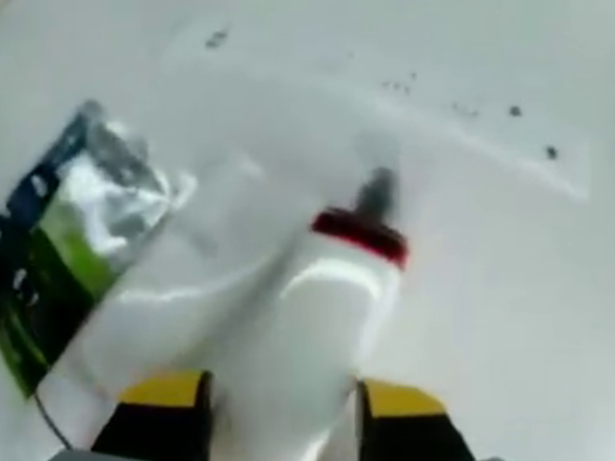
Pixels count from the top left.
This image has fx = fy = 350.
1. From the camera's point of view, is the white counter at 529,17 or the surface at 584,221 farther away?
white counter at 529,17
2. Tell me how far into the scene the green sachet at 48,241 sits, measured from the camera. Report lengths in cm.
16.6
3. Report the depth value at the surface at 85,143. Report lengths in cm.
19.0
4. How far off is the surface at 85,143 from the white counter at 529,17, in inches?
14.7
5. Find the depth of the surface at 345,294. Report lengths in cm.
11.3
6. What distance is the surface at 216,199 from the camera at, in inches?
6.8
